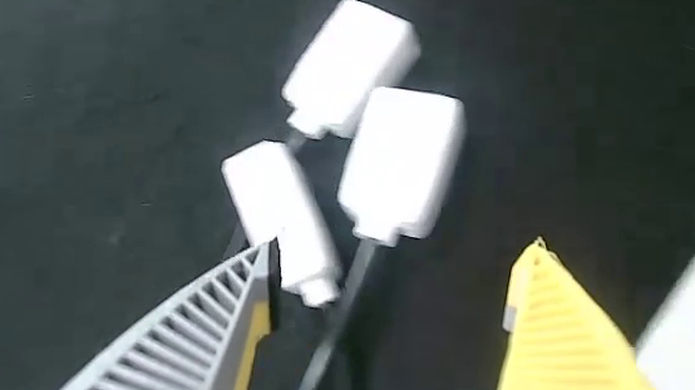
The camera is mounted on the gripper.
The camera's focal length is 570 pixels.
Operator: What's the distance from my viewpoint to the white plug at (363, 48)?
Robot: 22 cm
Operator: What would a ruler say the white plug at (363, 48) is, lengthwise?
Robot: 6 cm
